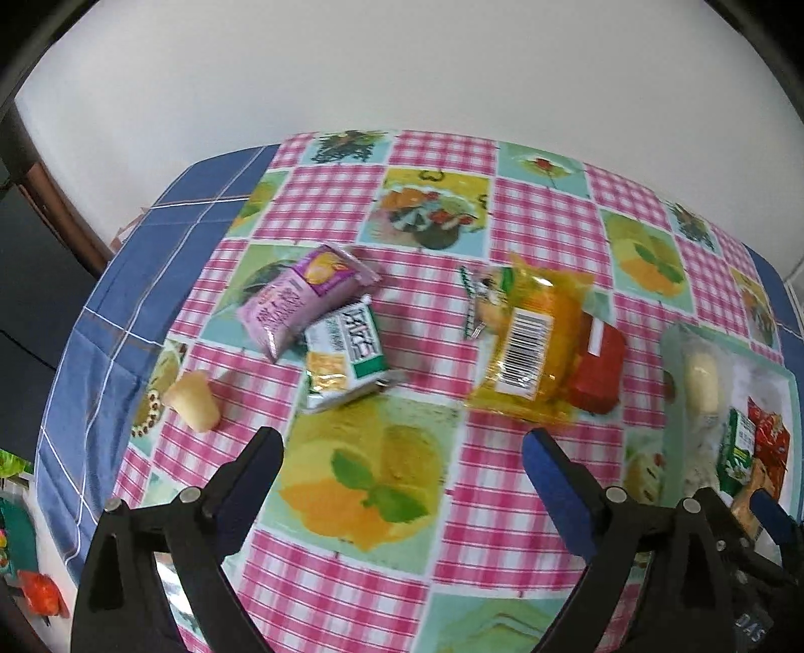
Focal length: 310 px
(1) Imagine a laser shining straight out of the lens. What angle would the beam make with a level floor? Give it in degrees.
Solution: 60
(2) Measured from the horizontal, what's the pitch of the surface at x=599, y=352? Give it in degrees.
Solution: 3
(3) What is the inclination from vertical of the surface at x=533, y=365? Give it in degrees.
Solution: 62
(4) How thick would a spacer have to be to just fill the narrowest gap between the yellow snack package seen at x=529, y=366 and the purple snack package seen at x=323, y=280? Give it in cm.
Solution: 9.5
